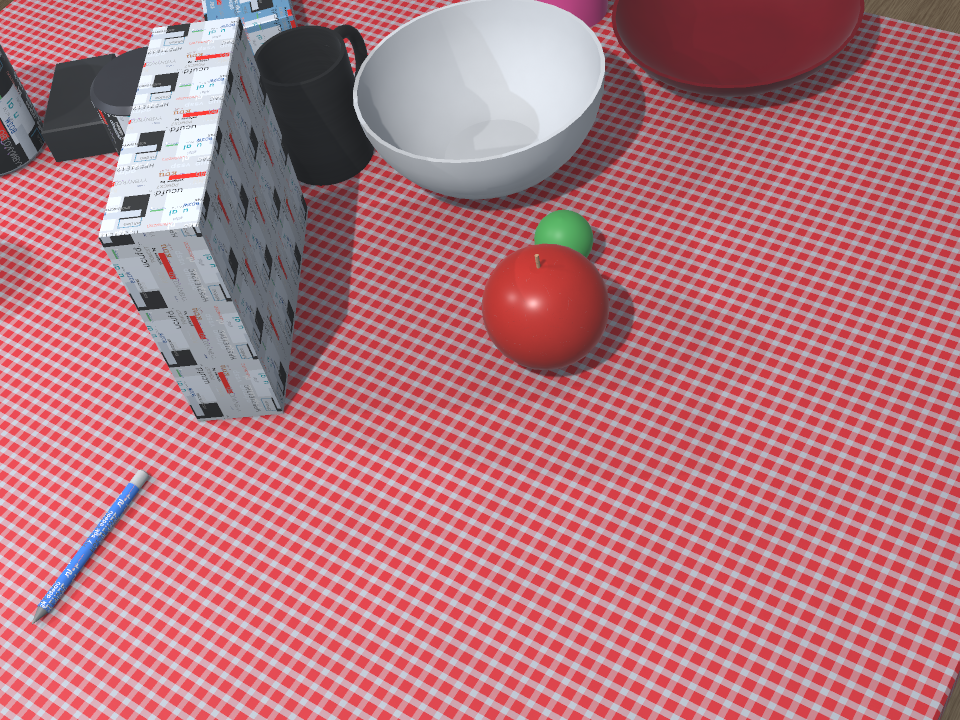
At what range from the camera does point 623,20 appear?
0.988 meters

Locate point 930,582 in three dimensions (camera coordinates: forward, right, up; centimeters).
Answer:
(69.1, 24.3, -12.0)

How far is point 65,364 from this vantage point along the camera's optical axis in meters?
0.891

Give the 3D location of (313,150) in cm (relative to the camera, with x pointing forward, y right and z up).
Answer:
(94.0, -12.2, 15.3)

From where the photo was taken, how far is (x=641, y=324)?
0.835 meters

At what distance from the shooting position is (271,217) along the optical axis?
849mm

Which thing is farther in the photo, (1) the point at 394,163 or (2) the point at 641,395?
(1) the point at 394,163

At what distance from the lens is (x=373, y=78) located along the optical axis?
940 millimetres

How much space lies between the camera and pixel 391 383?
2.742ft

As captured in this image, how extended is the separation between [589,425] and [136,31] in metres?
0.602

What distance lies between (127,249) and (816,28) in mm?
558

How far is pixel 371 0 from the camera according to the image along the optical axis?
110.8 cm

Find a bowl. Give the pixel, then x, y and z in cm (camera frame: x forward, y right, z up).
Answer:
(481, 95), at (98.5, 0.1, 20.3)

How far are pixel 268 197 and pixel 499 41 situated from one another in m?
0.241

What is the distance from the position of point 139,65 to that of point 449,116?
230mm

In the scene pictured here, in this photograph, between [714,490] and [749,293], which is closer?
[714,490]

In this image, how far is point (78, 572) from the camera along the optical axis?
0.777 m

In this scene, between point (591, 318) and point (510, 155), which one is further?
point (510, 155)
